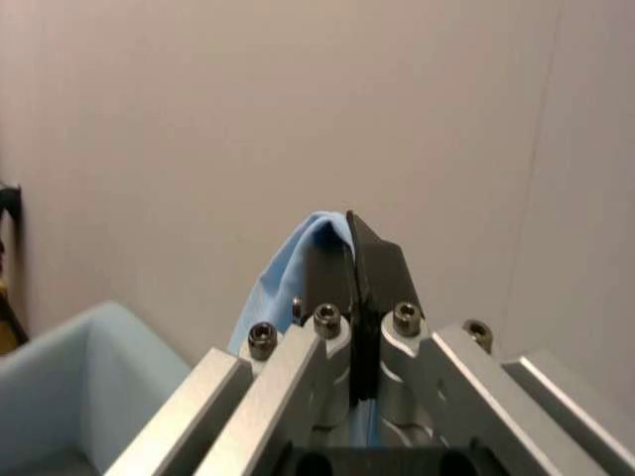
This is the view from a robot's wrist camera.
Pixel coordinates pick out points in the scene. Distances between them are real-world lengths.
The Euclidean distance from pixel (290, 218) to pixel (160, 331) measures 67.7 centimeters.
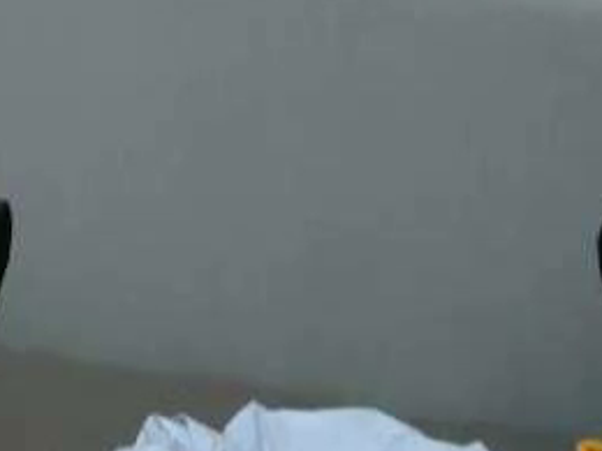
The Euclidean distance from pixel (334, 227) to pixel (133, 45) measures 24.6 centimeters.
